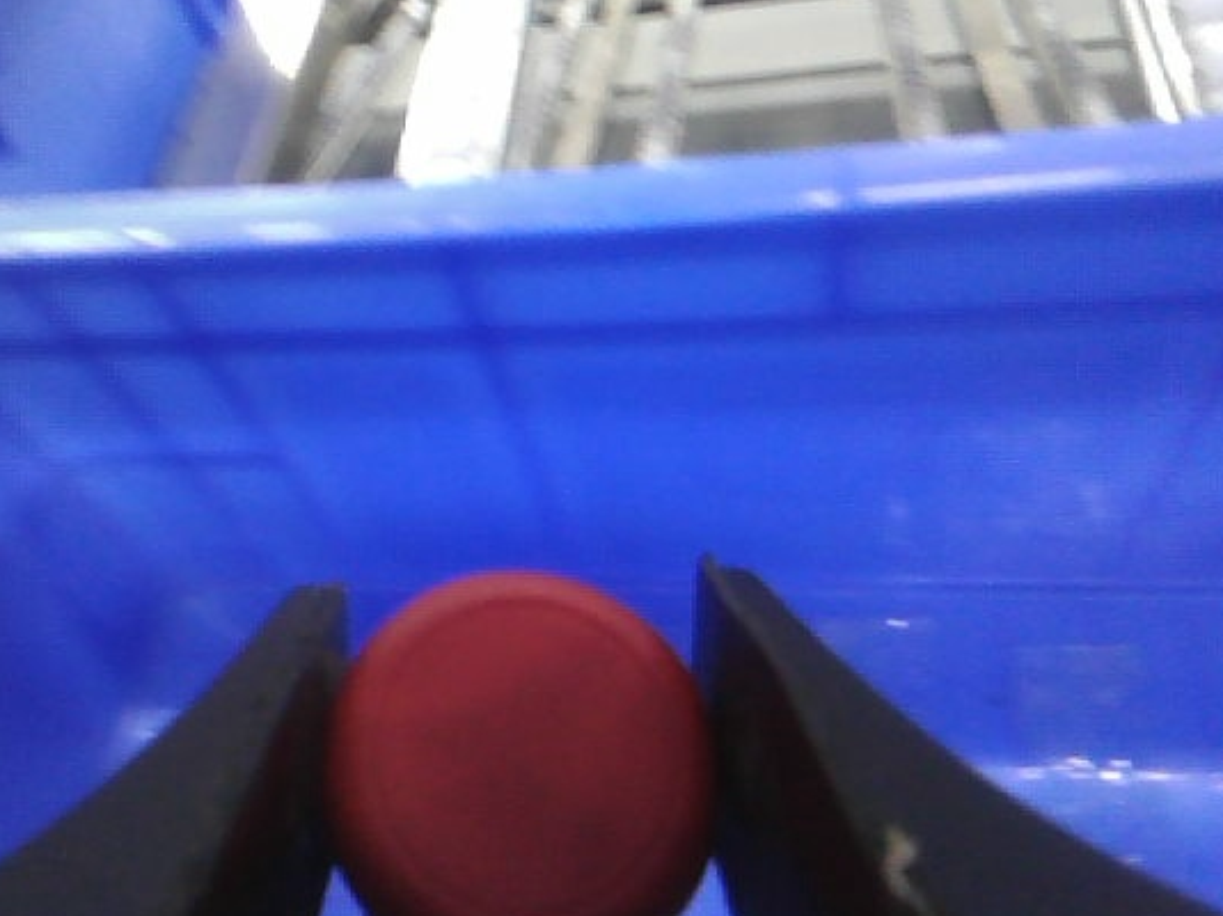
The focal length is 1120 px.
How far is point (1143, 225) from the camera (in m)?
0.189
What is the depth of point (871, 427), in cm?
24.4
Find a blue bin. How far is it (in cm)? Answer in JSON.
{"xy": [921, 381], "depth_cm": 22.9}
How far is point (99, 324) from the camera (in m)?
0.249
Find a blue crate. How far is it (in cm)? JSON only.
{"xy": [14, 19], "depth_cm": 38.5}
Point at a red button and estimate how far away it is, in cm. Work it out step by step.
Location: (523, 763)
Edge pixels: (333, 751), (711, 751)
Span in pixels = 711 - 333 = 378 px
Actual span ~ 3.2 cm
Distance from the camera = focal length * actual span / span in pixels = 1120 * 3.2 / 378 = 9.5 cm
